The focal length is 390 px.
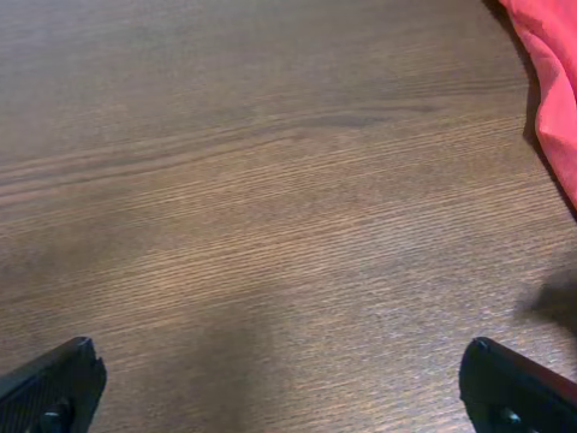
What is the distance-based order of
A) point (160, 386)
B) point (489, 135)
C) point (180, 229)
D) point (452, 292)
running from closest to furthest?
point (160, 386)
point (452, 292)
point (180, 229)
point (489, 135)

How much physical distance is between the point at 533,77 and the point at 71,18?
0.392 metres

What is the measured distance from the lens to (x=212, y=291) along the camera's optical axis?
0.209 metres

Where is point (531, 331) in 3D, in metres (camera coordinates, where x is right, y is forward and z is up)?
(0.120, 0.194, -0.057)

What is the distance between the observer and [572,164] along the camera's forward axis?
0.767 feet

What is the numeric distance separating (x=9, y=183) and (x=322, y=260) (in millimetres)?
211

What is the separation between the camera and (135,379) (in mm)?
186

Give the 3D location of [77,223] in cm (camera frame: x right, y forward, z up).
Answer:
(-12.8, 23.3, -0.4)

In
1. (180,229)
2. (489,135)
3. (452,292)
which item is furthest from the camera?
(489,135)

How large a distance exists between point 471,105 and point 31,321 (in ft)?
1.004

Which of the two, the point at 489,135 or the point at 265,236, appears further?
the point at 489,135

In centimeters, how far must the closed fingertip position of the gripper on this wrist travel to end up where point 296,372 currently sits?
10.0

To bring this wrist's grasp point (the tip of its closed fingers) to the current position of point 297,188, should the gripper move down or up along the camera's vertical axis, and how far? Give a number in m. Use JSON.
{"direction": "up", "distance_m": 0.052}

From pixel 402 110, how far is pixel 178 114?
0.159 metres

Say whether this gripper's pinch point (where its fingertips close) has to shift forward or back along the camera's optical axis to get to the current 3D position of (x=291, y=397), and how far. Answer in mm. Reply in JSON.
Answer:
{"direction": "forward", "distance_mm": 86}

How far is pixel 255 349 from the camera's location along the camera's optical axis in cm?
19.2

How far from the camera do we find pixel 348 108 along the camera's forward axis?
278mm

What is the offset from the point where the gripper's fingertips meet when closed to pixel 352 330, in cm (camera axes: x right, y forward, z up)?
(3.5, 10.1, -2.2)

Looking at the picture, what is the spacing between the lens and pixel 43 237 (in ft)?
0.748

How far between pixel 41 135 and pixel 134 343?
175mm

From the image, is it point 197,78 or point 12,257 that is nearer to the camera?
point 12,257

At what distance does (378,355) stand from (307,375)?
0.036 meters

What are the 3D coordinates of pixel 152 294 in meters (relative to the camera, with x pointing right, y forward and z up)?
(-0.074, 0.208, -0.042)

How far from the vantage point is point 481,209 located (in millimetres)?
231

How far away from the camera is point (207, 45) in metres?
0.321

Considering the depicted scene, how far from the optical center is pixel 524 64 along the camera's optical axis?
0.297 meters

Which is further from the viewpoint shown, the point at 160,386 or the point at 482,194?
the point at 482,194
